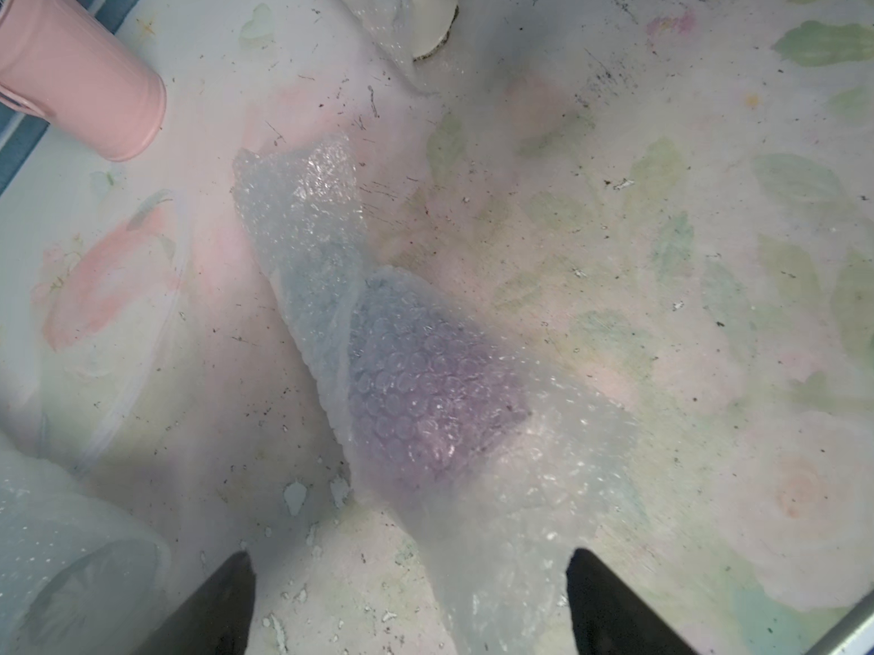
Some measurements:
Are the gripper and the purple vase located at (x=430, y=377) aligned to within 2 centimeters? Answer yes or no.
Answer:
yes
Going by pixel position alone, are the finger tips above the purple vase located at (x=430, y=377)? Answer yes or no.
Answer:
No.
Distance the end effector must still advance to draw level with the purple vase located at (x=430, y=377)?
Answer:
The fingertips would draw level with the purple vase located at (x=430, y=377) after a forward move of 8.2 centimeters.
